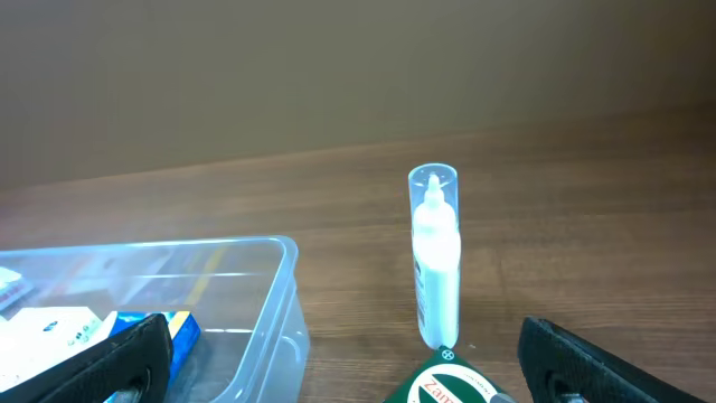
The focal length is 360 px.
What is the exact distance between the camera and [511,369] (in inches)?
9.90

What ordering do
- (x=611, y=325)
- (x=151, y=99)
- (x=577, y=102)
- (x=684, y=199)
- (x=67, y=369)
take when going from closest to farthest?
1. (x=67, y=369)
2. (x=611, y=325)
3. (x=684, y=199)
4. (x=577, y=102)
5. (x=151, y=99)

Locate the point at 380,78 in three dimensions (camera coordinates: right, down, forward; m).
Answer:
(0.040, -0.184, 0.550)

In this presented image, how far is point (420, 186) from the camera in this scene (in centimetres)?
21.8

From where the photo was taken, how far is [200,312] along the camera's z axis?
13.21 inches

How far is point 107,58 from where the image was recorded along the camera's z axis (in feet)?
1.854

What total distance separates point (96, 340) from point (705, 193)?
23.14 inches

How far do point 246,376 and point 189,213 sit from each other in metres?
0.399

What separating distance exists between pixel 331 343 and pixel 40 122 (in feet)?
2.253

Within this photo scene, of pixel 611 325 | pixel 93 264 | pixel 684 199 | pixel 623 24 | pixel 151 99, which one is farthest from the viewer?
pixel 151 99

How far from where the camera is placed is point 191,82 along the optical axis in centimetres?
57.6

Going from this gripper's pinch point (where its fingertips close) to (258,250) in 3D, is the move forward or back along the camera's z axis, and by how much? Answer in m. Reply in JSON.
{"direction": "forward", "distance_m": 0.174}

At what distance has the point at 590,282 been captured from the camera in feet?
0.993

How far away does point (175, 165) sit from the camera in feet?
2.176

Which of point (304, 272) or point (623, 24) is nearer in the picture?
point (304, 272)

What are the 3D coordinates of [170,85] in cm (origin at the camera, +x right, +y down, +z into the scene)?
(-29.7, -18.5, 58.2)

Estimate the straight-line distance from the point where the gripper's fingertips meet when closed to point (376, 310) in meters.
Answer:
0.231

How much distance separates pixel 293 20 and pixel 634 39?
1.555ft

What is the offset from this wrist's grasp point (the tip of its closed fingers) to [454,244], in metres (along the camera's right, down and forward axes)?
(0.061, -0.008, 0.126)

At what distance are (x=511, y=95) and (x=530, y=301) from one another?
0.362 meters

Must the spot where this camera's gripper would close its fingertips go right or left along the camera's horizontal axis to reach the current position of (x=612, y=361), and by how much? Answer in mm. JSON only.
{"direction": "right", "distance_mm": 49}

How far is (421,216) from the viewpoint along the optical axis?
21.5cm

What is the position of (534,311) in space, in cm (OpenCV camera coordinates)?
(14.3, 8.9, 28.8)

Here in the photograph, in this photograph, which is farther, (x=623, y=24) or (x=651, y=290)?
(x=623, y=24)

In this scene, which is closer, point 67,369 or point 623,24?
point 67,369

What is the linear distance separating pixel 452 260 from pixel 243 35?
1.556 feet

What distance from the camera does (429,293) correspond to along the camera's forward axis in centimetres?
23.5
